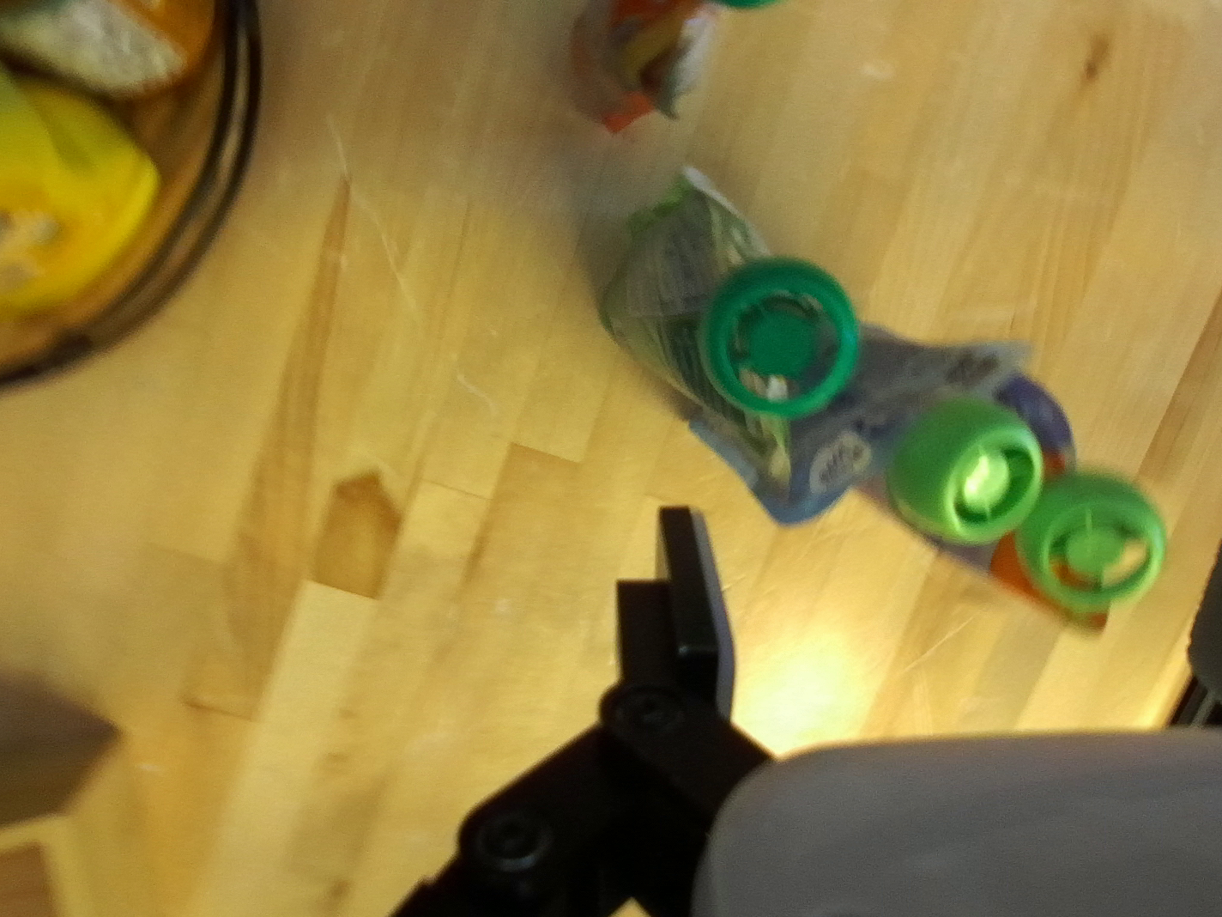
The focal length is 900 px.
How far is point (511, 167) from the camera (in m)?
0.317
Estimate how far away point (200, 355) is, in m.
0.316
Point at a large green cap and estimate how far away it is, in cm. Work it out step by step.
Location: (781, 308)
Endpoints: (749, 410), (814, 265)
Apparent span = √((814 - 749)² + (410 - 265)²) = 159 px
Real span ≈ 3.2 cm
Depth = focal length · real span / apparent span = 900 · 3.2 / 159 = 18.1 cm
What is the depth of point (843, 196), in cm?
33.6
